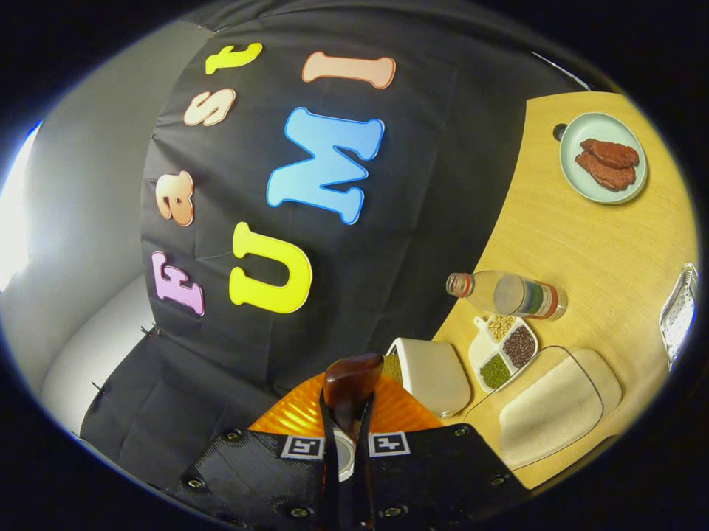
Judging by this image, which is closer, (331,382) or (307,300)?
(331,382)

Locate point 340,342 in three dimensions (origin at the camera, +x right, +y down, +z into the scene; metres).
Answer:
(-0.045, 0.301, 0.776)

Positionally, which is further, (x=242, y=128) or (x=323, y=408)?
(x=242, y=128)

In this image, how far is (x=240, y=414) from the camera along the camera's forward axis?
78.4 centimetres

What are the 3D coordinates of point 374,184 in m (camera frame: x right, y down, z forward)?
(0.053, -0.240, 0.583)

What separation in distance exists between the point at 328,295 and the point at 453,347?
40.6 cm

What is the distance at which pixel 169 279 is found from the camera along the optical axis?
2.533 ft

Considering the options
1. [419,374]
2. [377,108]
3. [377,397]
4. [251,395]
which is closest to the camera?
[377,397]

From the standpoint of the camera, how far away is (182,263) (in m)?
0.759

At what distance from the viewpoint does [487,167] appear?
505 mm

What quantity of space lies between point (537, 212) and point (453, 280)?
0.951 feet

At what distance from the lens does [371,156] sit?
1.813ft

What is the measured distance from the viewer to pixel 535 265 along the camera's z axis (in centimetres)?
33.7

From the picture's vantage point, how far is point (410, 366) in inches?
16.33

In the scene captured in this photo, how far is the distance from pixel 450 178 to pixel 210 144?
76.4cm

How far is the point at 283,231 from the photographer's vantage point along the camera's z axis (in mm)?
672

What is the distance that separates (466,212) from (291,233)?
497 millimetres

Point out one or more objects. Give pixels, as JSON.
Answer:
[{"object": "plate", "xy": [603, 158]}, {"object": "counter", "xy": [578, 243]}]
